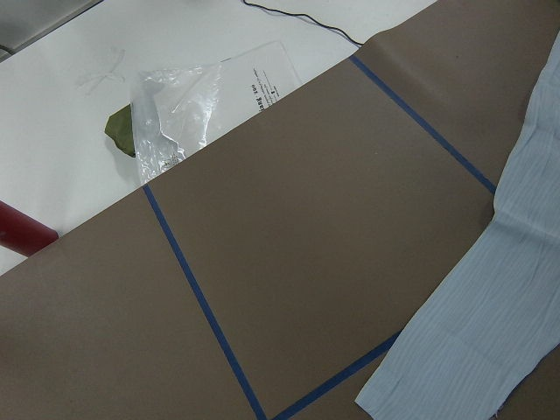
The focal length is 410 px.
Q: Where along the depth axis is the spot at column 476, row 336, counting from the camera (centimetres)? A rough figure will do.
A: 46 cm
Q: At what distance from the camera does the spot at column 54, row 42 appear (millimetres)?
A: 1031 mm
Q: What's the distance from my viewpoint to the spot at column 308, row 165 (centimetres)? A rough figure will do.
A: 61 cm
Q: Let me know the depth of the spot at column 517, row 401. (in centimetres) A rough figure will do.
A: 43 cm
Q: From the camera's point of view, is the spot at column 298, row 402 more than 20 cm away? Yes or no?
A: yes
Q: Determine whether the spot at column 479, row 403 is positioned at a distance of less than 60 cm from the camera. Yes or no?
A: yes
